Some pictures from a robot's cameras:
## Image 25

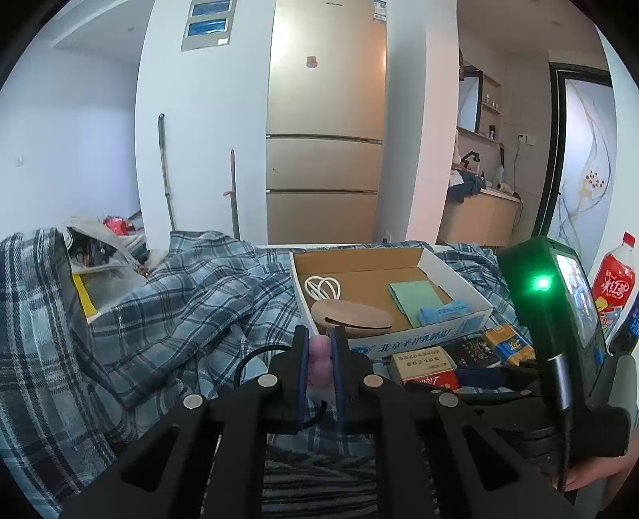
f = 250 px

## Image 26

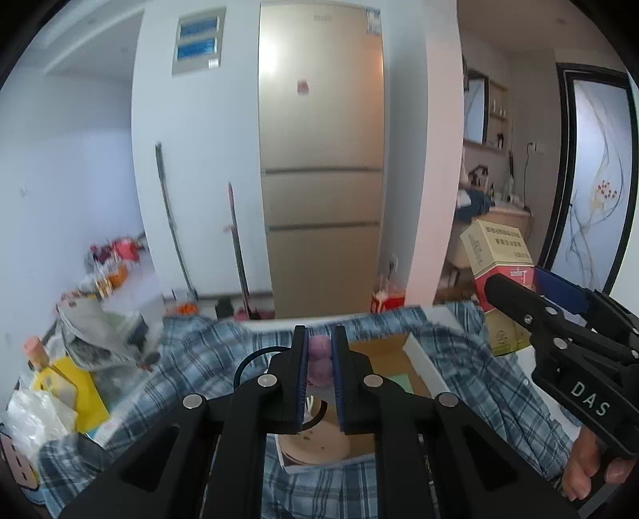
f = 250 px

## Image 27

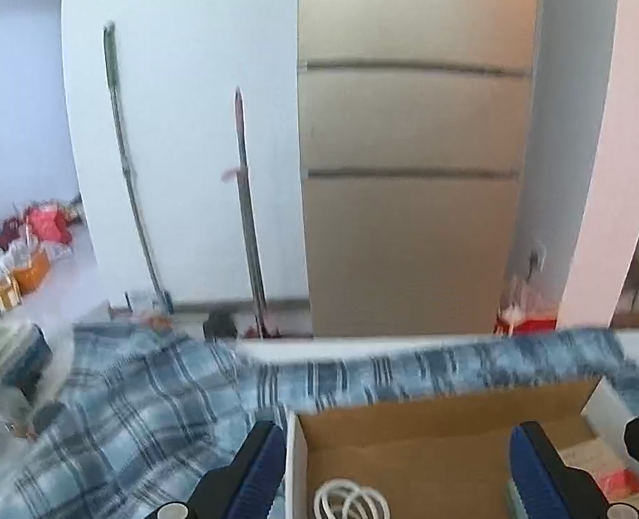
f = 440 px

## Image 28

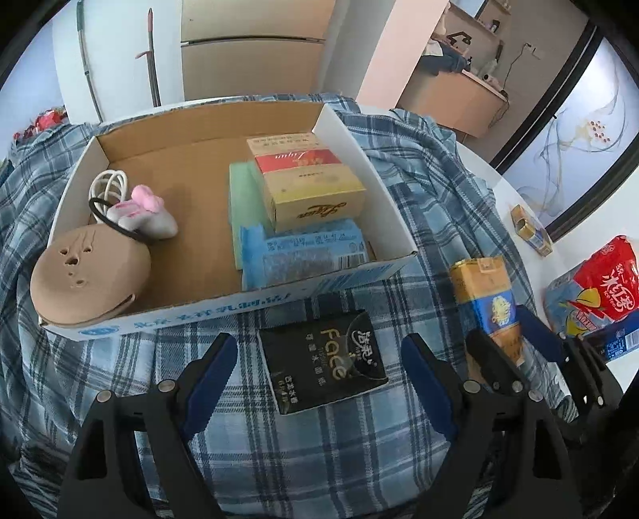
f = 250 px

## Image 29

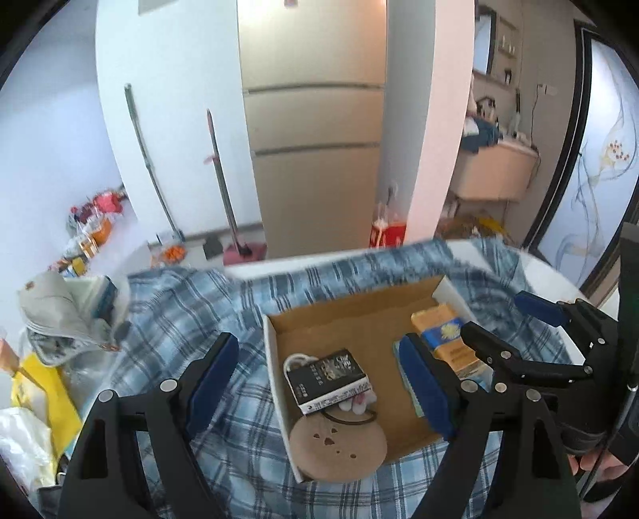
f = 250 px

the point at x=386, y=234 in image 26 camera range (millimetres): 1633
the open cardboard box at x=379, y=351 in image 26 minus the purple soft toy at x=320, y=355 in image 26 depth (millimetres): 285
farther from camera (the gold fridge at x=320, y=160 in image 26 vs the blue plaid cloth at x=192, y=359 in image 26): gold fridge
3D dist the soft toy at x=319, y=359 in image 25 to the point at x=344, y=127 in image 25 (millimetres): 1062
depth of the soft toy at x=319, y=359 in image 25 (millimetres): 113
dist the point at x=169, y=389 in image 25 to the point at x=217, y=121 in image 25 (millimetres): 1545
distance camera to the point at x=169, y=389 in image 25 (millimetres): 157
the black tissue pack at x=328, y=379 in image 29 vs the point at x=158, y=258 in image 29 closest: black tissue pack at x=328, y=379 in image 29
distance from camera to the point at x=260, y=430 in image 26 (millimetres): 57
